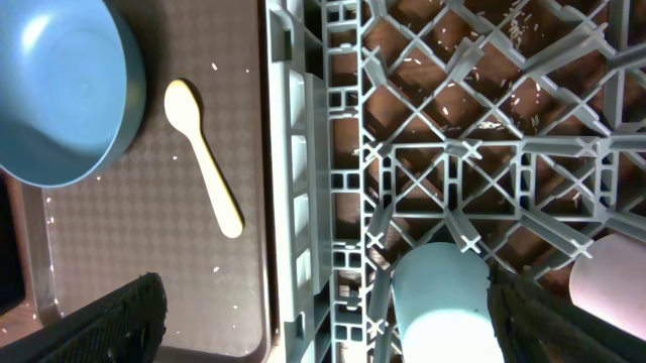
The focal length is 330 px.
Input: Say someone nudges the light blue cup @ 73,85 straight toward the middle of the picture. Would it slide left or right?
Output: Right.
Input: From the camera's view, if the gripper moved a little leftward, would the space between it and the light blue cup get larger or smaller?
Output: Smaller.
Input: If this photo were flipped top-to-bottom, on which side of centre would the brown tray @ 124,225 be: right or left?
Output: Left.
